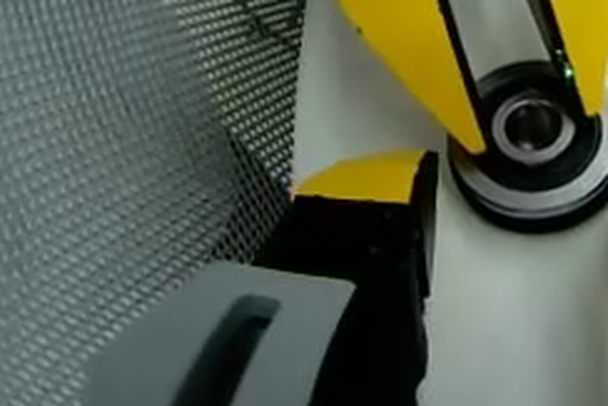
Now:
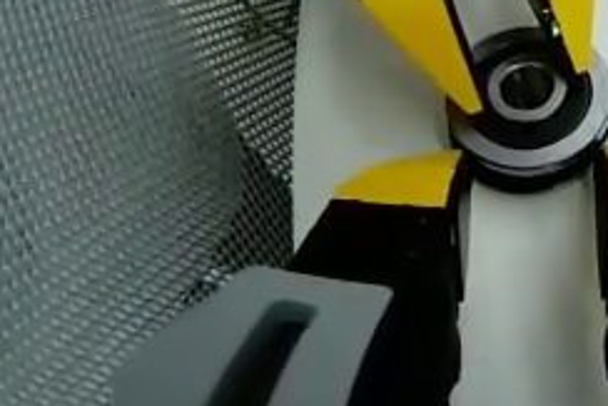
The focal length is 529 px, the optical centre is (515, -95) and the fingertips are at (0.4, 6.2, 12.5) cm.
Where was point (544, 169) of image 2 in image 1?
[548, 213]
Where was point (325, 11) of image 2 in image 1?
[326, 35]
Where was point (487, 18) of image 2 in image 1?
[496, 49]
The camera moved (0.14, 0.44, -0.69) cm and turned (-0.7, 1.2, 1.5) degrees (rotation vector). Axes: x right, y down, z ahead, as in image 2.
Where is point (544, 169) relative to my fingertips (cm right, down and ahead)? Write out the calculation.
Same point in image 1: (548, 213)
Lens distortion: too large to triangulate
Depth ≈ 11.1 cm
Right of the camera ≈ 0.7 cm
Down from the camera ≈ 6.1 cm
Offset = (right, down, depth) - fingertips = (0.7, 6.1, 11.1) - (0.4, 6.2, 12.5) = (0.3, -0.1, -1.4) cm
Would closing now pinch that exact spot? yes
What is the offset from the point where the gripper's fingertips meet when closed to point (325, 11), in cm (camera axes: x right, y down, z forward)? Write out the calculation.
Same point in image 1: (326, 35)
Lens distortion: too large to triangulate
Depth ≈ 17.7 cm
Right of the camera ≈ -6.8 cm
Down from the camera ≈ 3.8 cm
Offset = (right, down, depth) - fingertips = (-6.8, 3.8, 17.7) - (0.4, 6.2, 12.5) = (-7.2, -2.4, 5.2) cm
Would closing now pinch that exact spot? no
